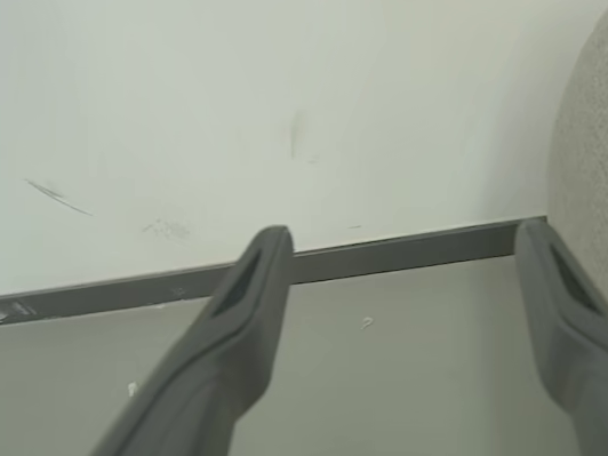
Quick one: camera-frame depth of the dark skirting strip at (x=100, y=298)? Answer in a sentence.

In this image, the depth of the dark skirting strip at (x=100, y=298) is roughly 69.7 centimetres.

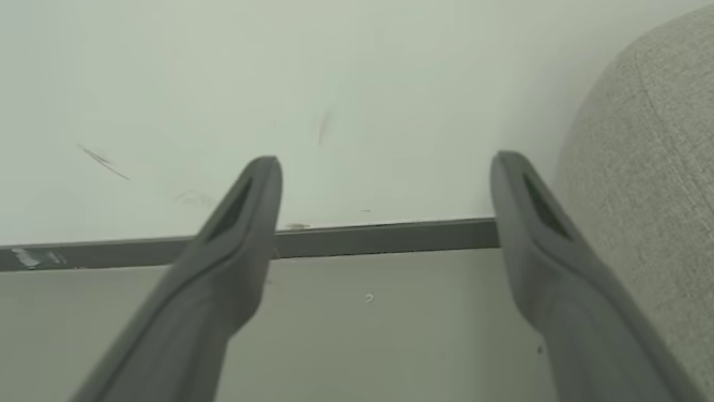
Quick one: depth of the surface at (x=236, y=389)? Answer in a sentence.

In this image, the depth of the surface at (x=236, y=389) is roughly 55.5 centimetres.

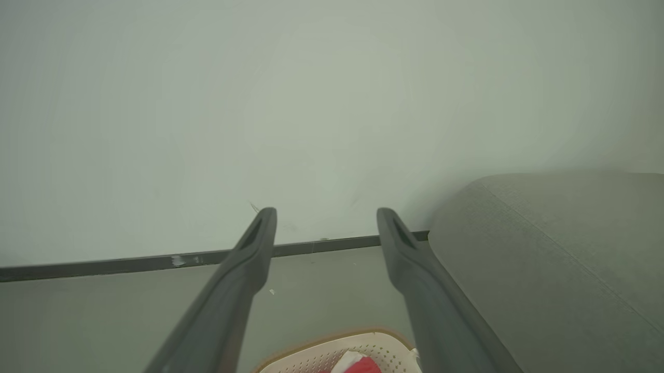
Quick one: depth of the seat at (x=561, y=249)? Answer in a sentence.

In this image, the depth of the seat at (x=561, y=249) is roughly 41.9 centimetres.

